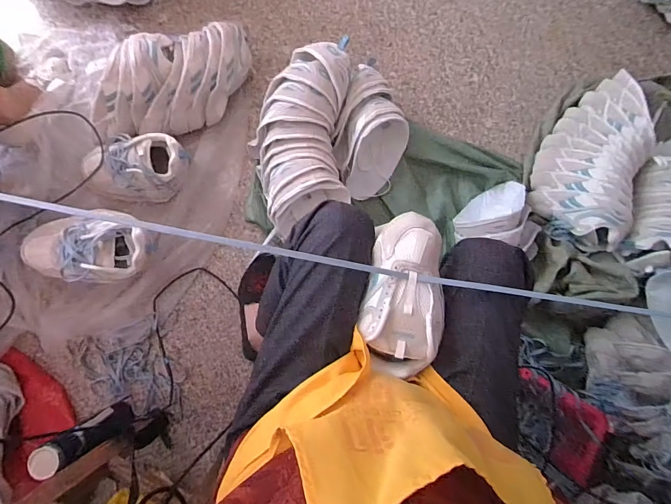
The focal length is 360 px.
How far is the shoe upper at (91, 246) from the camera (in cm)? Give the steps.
Edge pixels: (22, 241), (146, 260)
Actual span ≈ 24.9 cm
Span in the image = √((146 − 22)² + (260 − 241)²) = 125 px
Distance from the camera = focal length × actual span / span in the image = 360 × 24.9 / 125 = 71.7 cm
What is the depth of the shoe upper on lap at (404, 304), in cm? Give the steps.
Edge pixels: (421, 214), (389, 375)
Actual span ≈ 22.4 cm
Span in the image = √((421 − 389)² + (375 − 214)²) = 164 px
Distance from the camera = focal length × actual span / span in the image = 360 × 22.4 / 164 = 49.2 cm
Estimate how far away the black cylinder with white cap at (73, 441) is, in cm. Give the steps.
Edge pixels: (28, 472), (131, 408)
Actual span ≈ 24.2 cm
Span in the image = √((131 − 28)² + (472 − 408)²) = 121 px
Distance from the camera = focal length × actual span / span in the image = 360 × 24.2 / 121 = 72.0 cm
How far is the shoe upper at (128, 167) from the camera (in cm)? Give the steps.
Edge pixels: (82, 167), (188, 167)
Actual span ≈ 25.1 cm
Span in the image = 188 − 82 = 106 px
Distance from the camera = focal length × actual span / span in the image = 360 × 25.1 / 106 = 85.2 cm
